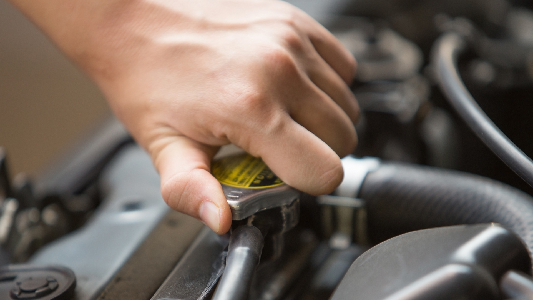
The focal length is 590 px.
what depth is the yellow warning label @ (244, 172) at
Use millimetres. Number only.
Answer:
311
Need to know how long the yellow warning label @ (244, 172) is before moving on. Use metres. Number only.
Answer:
0.038
